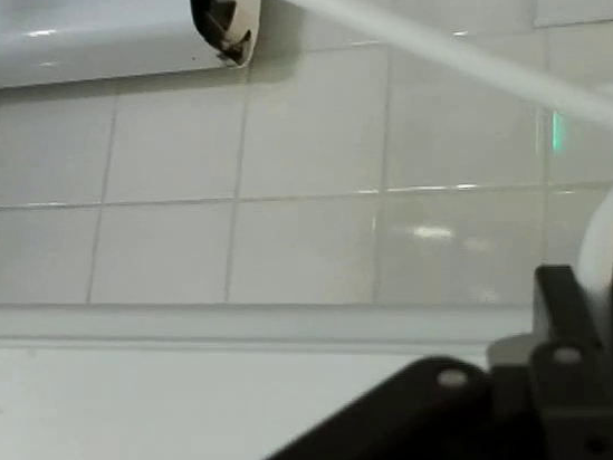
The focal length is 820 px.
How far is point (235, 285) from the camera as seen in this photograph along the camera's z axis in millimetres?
598

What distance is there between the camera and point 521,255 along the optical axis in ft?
1.702

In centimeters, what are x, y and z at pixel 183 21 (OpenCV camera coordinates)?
(-7.6, -13.2, 53.8)

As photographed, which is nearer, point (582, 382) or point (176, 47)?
point (582, 382)

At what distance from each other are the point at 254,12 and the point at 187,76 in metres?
0.085

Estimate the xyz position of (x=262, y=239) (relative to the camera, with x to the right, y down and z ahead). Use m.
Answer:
(-0.029, 0.007, 0.595)

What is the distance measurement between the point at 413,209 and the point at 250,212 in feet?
0.400

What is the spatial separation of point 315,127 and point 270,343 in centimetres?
38.5

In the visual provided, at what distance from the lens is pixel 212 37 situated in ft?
1.855

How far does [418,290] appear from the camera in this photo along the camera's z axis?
0.543m

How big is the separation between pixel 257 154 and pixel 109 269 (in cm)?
14.0

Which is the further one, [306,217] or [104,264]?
[104,264]

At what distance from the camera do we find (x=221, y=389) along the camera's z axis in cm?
23.0

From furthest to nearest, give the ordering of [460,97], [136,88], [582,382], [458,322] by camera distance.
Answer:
[136,88] → [460,97] → [458,322] → [582,382]

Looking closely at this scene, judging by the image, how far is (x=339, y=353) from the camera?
217 millimetres

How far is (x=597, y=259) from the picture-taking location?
15.6 centimetres

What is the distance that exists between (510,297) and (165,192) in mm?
271

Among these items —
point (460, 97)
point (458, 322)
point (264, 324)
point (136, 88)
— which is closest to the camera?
point (458, 322)

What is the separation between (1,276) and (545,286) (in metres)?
0.594

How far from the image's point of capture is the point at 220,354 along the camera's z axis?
9.14 inches

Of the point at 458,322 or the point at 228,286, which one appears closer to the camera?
the point at 458,322

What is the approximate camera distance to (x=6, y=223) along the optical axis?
26.99 inches

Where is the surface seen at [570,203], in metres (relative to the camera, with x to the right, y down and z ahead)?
(0.171, -0.017, 0.513)
